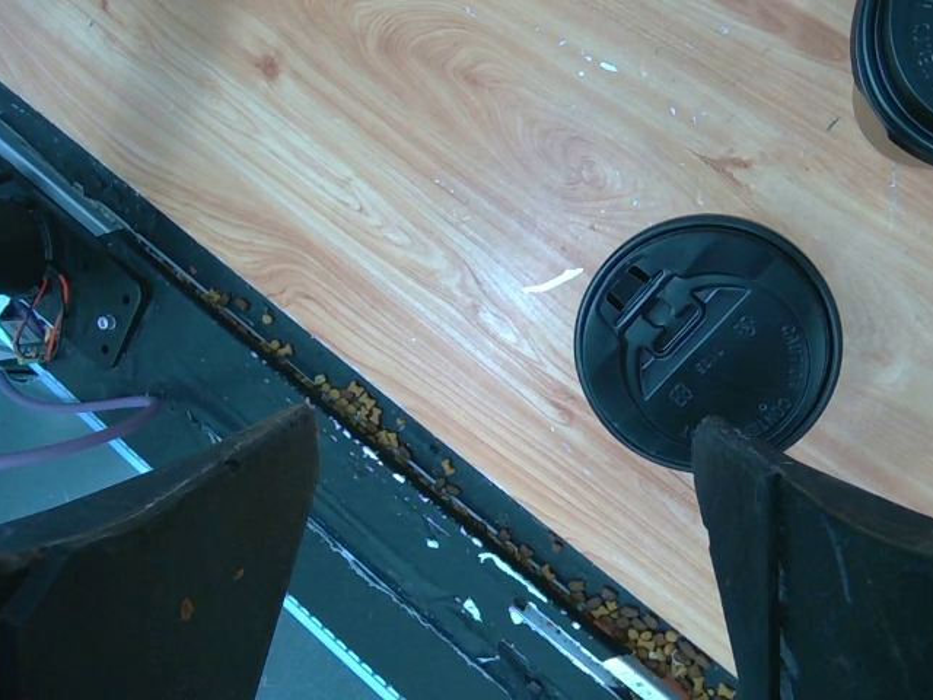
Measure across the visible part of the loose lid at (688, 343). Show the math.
Actual span ≈ 8.4 cm
Edge pixels: (578, 368), (835, 310)
Apparent span = √((835 - 578)² + (368 - 310)²) = 263 px
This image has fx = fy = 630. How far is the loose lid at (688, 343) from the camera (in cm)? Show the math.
Depth = focal length × actual span / apparent span = 630 × 8.4 / 263 = 20.1 cm
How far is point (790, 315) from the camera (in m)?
0.197
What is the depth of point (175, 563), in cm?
8.9
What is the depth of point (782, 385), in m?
0.199
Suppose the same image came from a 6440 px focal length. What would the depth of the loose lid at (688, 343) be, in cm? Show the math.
Depth = focal length × actual span / apparent span = 6440 × 8.4 / 263 = 205.7 cm
